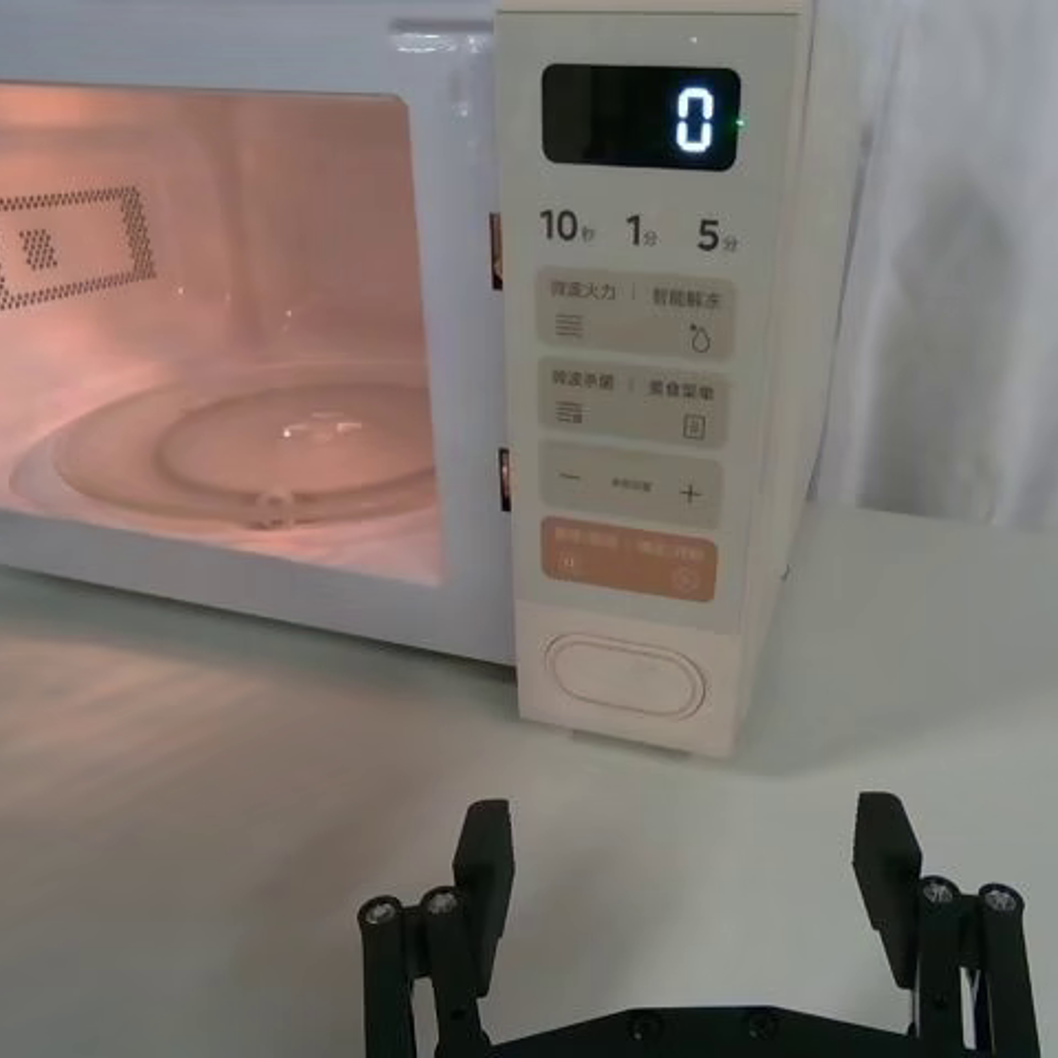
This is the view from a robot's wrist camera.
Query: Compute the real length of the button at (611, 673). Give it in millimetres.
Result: about 56 millimetres
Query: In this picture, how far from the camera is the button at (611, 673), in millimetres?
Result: about 304 millimetres
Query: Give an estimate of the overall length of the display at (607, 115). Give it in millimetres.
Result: about 53 millimetres
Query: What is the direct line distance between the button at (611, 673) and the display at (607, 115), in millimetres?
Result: about 176 millimetres
